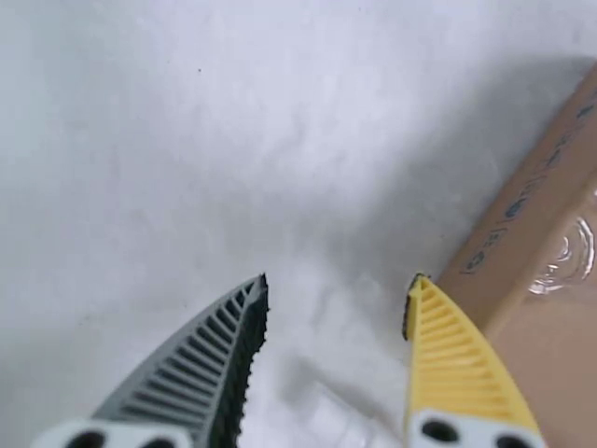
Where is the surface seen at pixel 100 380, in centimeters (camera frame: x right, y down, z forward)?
(-6.7, 5.7, 15.1)

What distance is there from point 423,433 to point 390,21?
0.492 ft

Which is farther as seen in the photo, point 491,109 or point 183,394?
point 491,109

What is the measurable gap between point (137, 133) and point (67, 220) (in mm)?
40

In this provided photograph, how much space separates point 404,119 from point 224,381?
0.399 feet

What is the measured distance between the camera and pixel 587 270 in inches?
6.42

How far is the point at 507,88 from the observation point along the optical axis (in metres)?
0.17

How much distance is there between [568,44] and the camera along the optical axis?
17.4 centimetres

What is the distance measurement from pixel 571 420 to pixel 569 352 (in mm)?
26

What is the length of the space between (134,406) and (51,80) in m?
0.13

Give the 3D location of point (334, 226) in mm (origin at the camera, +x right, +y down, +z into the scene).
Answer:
(17, 3, 162)

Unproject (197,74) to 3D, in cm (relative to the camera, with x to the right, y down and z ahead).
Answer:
(-3.5, -5.5, 16.1)

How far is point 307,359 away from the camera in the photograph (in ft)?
0.52

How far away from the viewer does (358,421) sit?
15.8 centimetres

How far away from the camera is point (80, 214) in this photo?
15.5 centimetres

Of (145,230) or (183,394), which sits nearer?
(183,394)

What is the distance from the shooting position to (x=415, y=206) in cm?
16.5

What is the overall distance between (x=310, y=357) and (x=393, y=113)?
9.9 cm

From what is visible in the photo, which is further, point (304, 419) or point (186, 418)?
point (304, 419)

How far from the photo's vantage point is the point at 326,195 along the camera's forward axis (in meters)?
0.16

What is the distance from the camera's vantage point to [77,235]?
15.4 centimetres
